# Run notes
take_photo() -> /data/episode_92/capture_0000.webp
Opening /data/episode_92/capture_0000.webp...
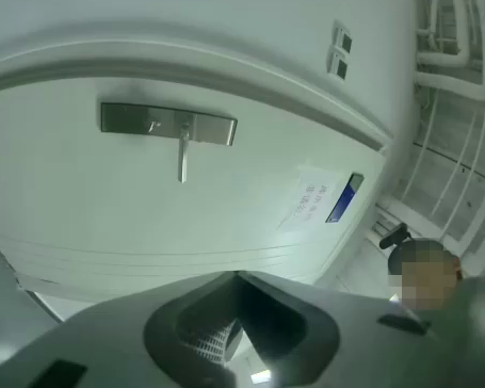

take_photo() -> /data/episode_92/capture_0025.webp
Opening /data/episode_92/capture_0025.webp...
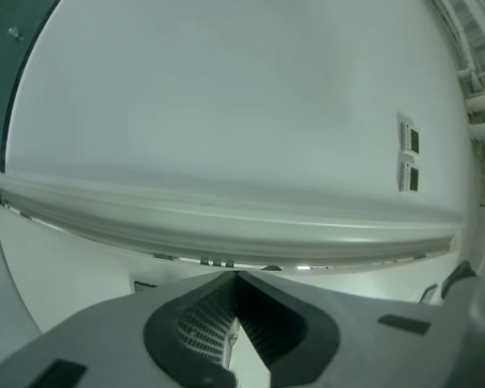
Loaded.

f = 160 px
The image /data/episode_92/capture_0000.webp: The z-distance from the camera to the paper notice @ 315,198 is 744 mm.
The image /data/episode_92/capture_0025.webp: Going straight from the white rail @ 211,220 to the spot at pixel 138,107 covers 283 mm.
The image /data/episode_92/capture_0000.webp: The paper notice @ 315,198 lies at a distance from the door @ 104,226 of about 900 mm.
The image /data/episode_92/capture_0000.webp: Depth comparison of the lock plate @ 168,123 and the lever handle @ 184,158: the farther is the lever handle.
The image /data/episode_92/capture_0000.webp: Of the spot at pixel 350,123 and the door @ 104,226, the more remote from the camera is the spot at pixel 350,123.
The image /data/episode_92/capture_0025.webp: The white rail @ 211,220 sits 294 mm from the camera.
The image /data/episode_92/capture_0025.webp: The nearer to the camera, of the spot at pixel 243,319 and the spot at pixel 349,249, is the spot at pixel 243,319.
